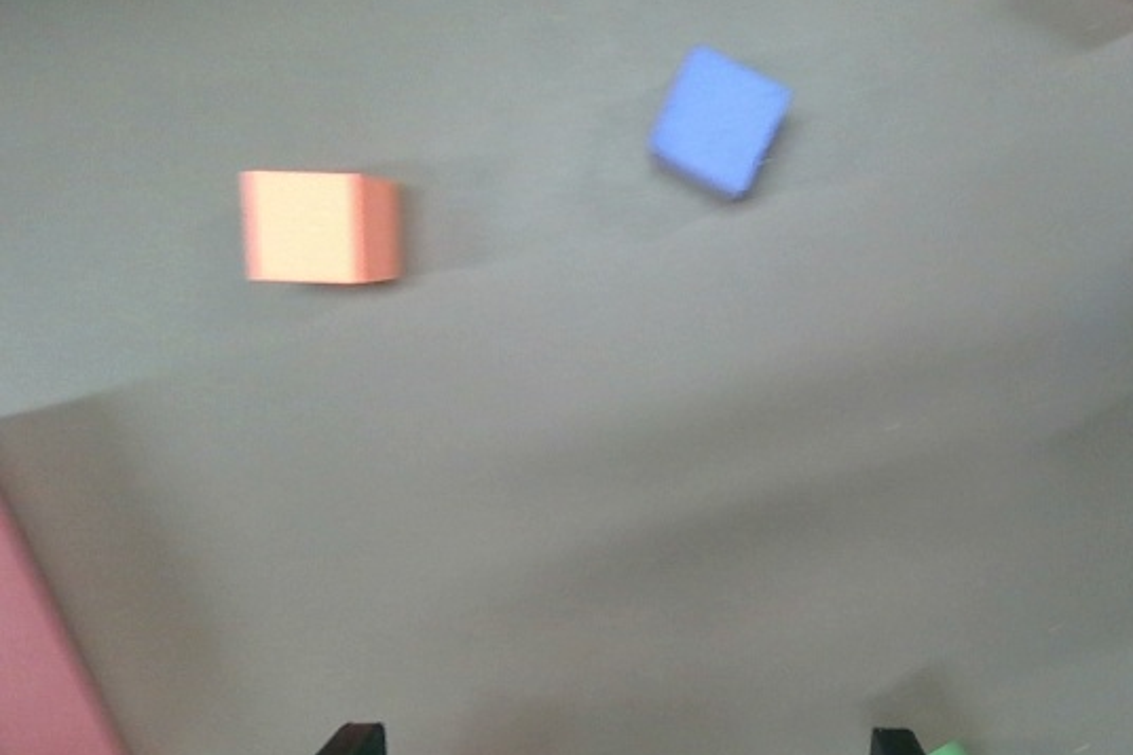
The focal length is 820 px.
What distance is the block at (721, 119) from the camera at, in mm? Answer: ~436 mm
Ignore everything else; how wide is the block at (721, 119), in mm? Answer: ~60 mm
